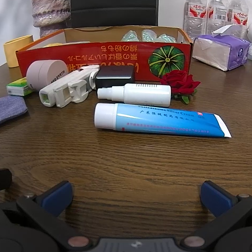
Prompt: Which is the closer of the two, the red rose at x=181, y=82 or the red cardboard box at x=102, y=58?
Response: The red rose

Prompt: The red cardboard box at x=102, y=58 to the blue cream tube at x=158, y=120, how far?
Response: 17.1 cm

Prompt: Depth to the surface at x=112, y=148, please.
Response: 19.5 cm

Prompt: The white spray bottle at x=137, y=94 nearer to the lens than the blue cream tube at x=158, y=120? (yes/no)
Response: No

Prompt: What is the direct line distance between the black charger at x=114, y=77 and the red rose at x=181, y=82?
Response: 9.1 cm

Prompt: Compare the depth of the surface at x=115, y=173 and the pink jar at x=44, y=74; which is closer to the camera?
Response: The surface at x=115, y=173

